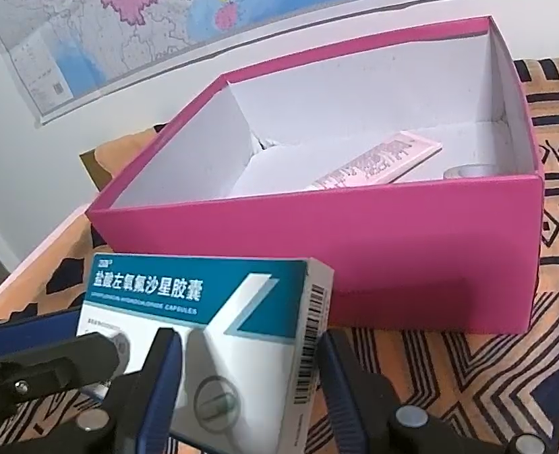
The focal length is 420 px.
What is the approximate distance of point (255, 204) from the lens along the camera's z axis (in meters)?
0.206

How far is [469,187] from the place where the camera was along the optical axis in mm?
154

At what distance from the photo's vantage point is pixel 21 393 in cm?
11.2

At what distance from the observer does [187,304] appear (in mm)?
139

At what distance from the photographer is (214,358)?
0.410ft

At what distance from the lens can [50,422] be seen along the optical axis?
10.20 inches

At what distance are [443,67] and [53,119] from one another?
681 millimetres

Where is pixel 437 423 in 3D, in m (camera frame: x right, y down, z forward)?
(0.033, 0.040, 0.074)

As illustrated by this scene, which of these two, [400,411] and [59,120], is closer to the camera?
[400,411]

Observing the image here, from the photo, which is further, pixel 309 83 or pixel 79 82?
pixel 79 82

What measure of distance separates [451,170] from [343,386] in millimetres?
254

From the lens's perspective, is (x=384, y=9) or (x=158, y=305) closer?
(x=158, y=305)

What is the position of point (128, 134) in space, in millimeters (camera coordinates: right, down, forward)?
(-243, -152, 633)

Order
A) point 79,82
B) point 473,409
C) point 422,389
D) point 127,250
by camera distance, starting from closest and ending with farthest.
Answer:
point 473,409 < point 422,389 < point 127,250 < point 79,82

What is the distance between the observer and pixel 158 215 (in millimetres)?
244

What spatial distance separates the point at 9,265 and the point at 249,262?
152.4cm

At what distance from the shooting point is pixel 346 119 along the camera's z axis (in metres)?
0.419

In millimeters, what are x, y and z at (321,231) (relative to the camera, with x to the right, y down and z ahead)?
(20, 2, 202)

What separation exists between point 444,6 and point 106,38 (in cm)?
45.1

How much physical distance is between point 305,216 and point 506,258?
0.098 metres

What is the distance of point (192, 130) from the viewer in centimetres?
39.2

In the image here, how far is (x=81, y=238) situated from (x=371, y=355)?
41.8 centimetres

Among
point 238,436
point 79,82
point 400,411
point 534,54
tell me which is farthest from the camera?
point 79,82
